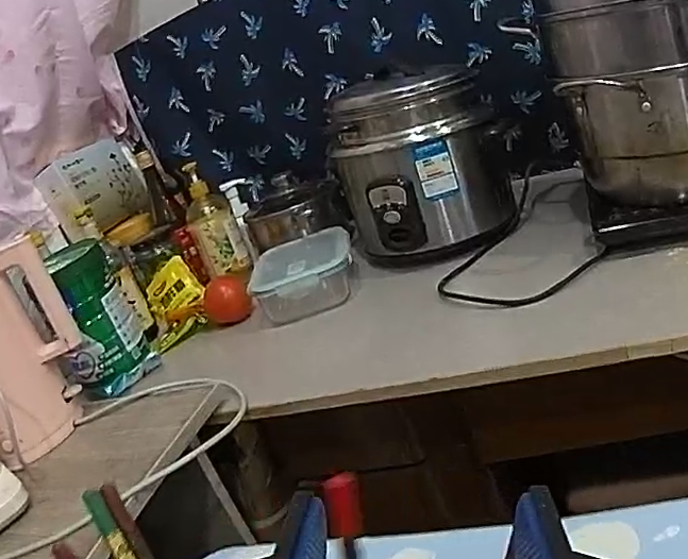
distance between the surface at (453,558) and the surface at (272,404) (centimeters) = 31.8
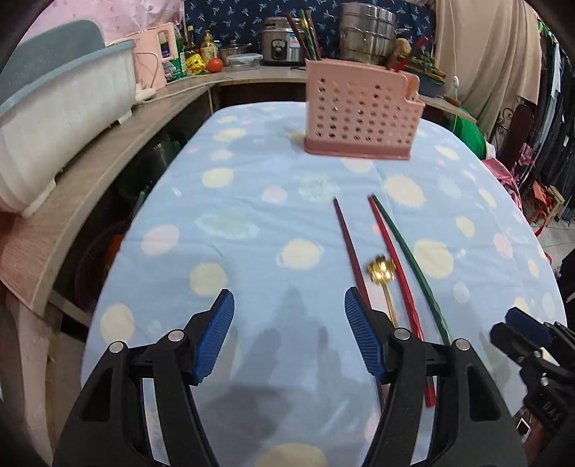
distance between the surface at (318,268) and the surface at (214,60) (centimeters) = 101.8
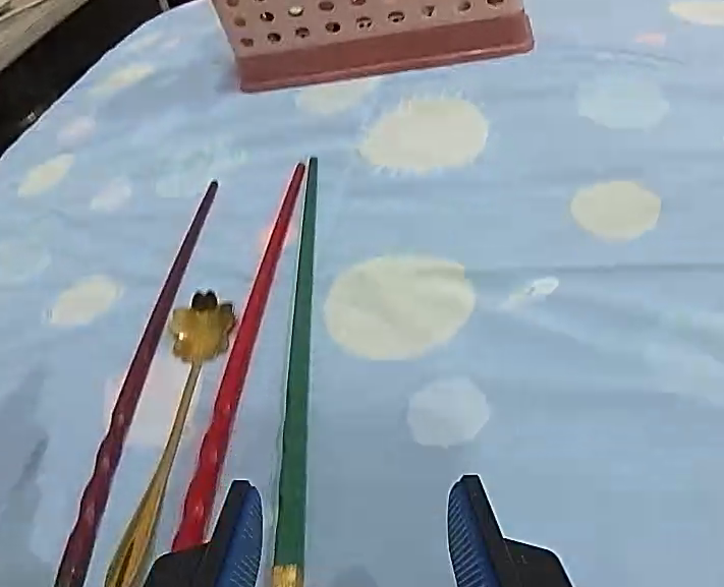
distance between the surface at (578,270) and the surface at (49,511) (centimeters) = 20.5
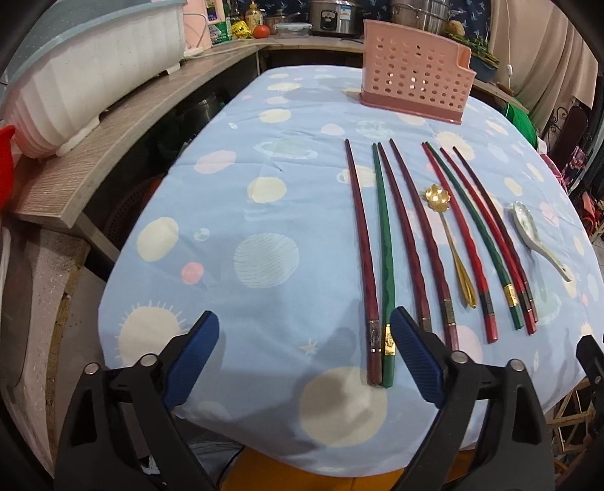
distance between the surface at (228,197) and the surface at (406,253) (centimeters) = 15.9
